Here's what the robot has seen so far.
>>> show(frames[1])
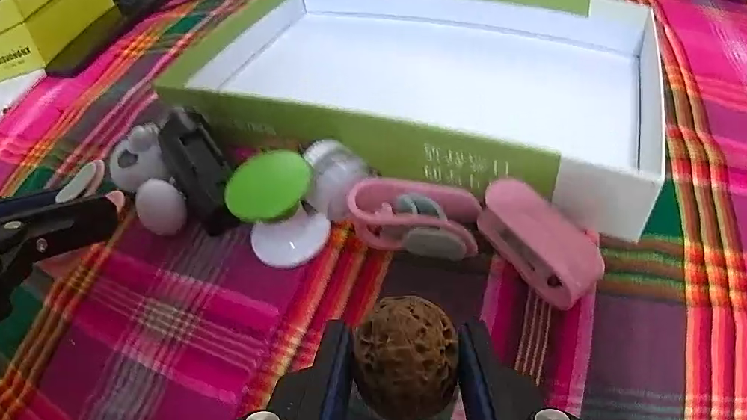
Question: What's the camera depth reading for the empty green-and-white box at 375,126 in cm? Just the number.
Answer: 17.5

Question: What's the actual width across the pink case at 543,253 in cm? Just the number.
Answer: 2.5

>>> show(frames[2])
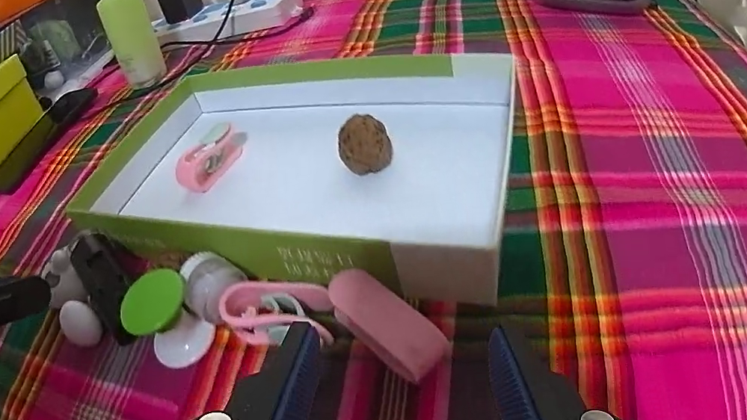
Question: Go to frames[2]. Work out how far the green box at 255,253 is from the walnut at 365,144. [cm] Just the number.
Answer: 8.1

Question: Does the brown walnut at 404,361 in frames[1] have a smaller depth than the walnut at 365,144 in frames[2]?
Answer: yes

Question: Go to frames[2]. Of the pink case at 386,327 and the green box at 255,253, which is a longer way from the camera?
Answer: green box

